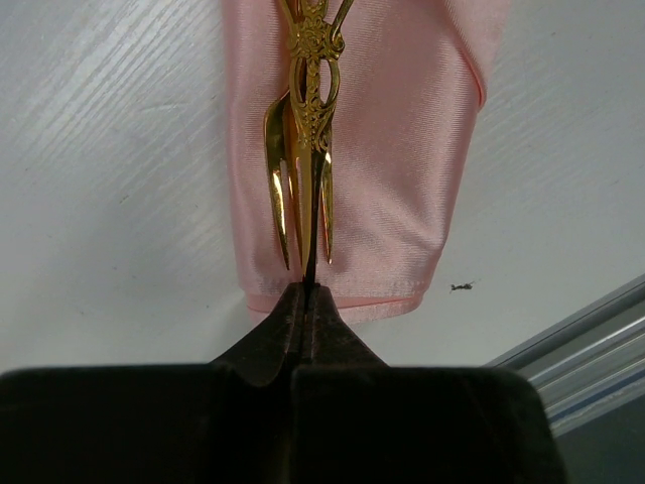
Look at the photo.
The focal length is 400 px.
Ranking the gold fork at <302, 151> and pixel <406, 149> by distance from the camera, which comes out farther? Pixel <406, 149>
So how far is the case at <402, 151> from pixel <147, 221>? Roughly 4.1 in
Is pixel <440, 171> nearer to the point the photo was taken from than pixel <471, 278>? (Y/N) Y
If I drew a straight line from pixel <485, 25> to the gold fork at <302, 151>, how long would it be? Roughly 2.9 in
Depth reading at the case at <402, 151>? Roughly 5.9 in
